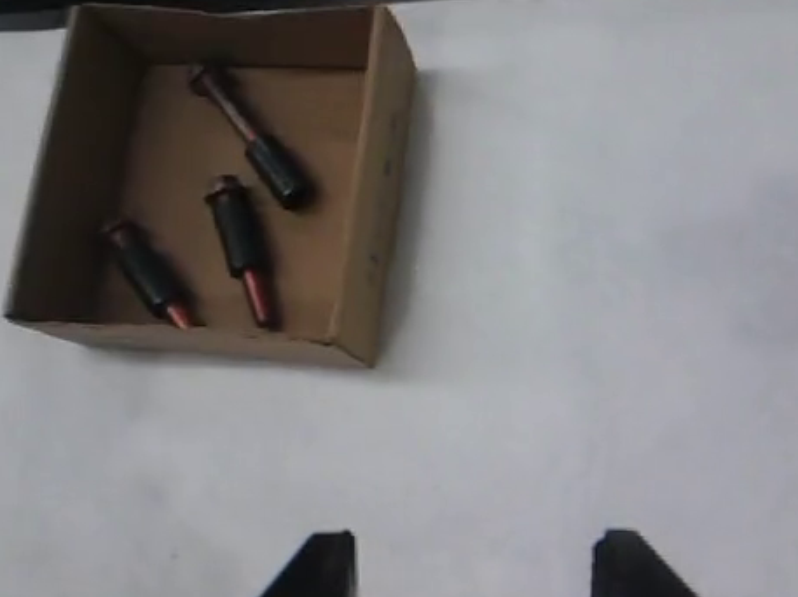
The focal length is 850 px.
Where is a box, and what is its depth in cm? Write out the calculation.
Location: (374, 178)
Edges: (40, 149), (400, 197)
Apparent span = √((400 - 40)² + (197 - 149)²) = 363 px
True span ≈ 15.6 cm
Distance from the camera = focal length × true span / apparent span = 850 × 15.6 / 363 = 36.5 cm
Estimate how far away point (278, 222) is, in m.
0.396
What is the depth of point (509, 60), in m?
0.392
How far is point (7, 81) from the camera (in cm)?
43.7
